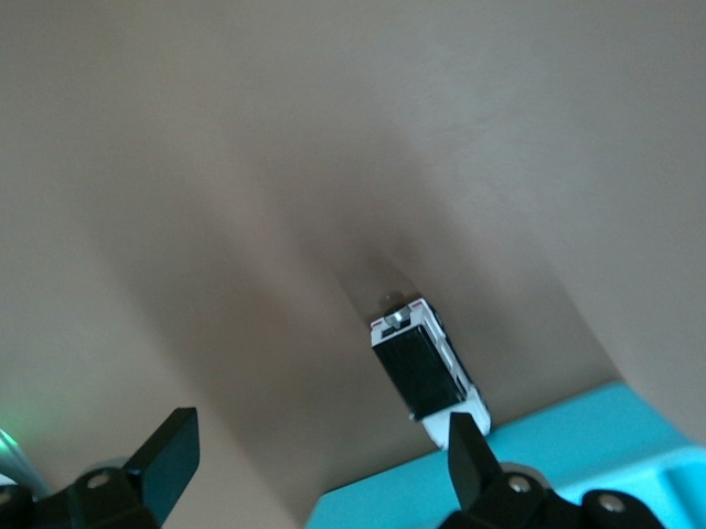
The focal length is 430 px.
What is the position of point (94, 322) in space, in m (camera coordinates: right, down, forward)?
(-0.254, 0.055, 0.412)

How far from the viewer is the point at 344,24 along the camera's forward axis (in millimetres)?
313

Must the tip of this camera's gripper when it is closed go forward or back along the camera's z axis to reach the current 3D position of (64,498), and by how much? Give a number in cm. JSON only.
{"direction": "back", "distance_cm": 5.9}

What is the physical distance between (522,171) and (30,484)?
60.4 cm

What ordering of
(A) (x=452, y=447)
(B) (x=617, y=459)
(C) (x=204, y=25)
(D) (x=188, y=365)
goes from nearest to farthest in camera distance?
(A) (x=452, y=447), (B) (x=617, y=459), (C) (x=204, y=25), (D) (x=188, y=365)

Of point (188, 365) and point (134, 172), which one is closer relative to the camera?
point (134, 172)

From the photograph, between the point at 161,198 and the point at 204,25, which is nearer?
the point at 204,25

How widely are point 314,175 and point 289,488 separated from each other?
0.30m

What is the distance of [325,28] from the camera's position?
0.32 meters

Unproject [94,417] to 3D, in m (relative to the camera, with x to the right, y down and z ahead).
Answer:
(-0.272, 0.157, 0.440)

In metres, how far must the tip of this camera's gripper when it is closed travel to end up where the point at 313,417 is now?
0.25

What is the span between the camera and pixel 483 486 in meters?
0.11

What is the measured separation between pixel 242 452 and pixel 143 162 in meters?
0.29

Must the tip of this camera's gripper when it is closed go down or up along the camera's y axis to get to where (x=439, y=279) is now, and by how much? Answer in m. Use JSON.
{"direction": "up", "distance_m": 0.049}

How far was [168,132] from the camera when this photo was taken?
355 mm

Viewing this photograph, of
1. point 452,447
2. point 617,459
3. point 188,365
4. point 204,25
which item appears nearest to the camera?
point 452,447

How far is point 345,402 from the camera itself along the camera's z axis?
0.39 metres

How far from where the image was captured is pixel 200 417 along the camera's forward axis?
1.369ft

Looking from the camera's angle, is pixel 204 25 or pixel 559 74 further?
pixel 204 25

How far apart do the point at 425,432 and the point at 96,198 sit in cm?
36.2

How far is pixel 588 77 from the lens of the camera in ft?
0.97

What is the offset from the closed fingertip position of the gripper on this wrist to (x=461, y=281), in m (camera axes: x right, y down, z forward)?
(0.096, -0.047, 0.180)

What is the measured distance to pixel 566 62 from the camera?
295mm

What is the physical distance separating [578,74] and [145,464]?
33.7 cm

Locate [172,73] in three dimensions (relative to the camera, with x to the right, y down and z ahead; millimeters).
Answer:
(-148, -156, 342)

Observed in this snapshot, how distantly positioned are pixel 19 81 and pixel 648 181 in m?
0.51

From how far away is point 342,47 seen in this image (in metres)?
0.32
